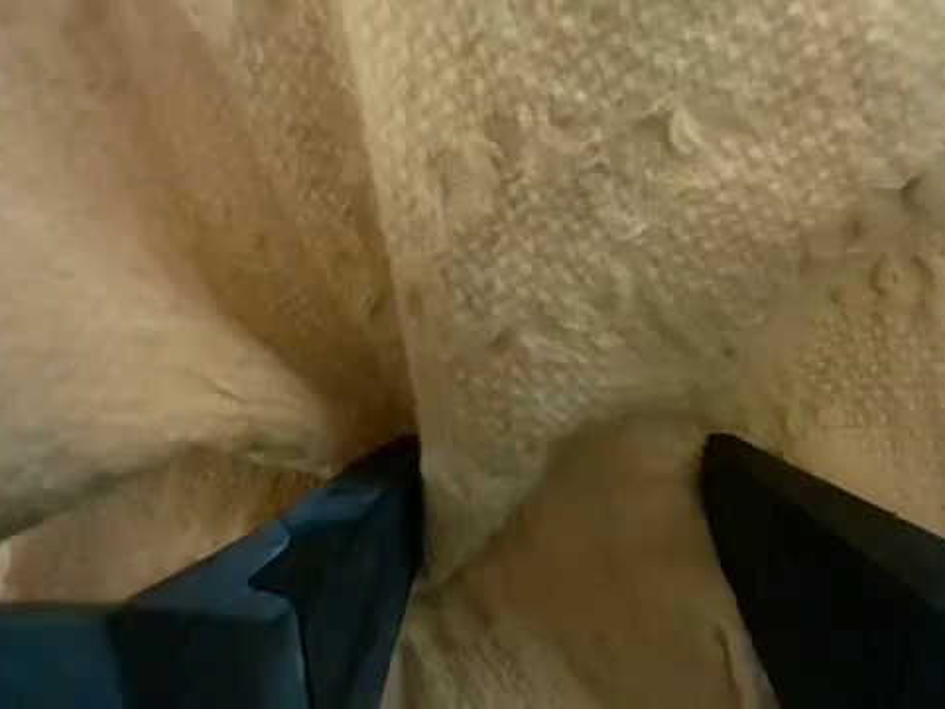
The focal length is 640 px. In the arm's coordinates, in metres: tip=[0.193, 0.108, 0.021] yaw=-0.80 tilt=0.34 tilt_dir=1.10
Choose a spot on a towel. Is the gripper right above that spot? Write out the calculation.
Towel: pixel (546, 394)
Where the gripper would land: (576, 463)
Error right in the image ≈ -0.004 m
Error up in the image ≈ 0.013 m
Image right, in the arm's axes = (cos(yaw), sin(yaw)) = (cos(-0.80), sin(-0.80)) = (0.697, -0.717)
Image up, in the arm's axes = (-sin(yaw), cos(yaw)) = (0.717, 0.697)
Move = error right × image right + error up × image up = -0.004 × (0.697, -0.717) + 0.013 × (0.717, 0.697) = (0.007, 0.012) m
Target = tip + move = (0.193, 0.108) + (0.007, 0.012) = (0.200, 0.120) m
Length of the move = √(0.007² + 0.012²) = 0.014 m
Lined up (within 0.02 m)? 0.014 < 0.02, so yes
